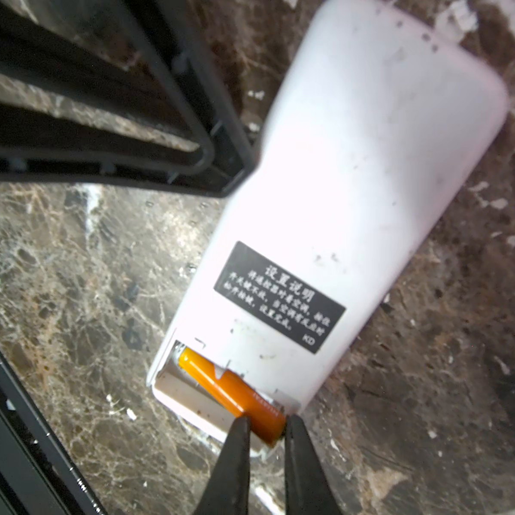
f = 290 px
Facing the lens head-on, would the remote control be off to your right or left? Left
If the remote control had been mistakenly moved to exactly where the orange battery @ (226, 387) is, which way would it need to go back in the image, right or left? Right
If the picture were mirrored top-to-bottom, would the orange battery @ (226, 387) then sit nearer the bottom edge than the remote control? No
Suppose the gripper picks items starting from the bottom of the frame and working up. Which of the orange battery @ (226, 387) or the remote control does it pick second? The remote control
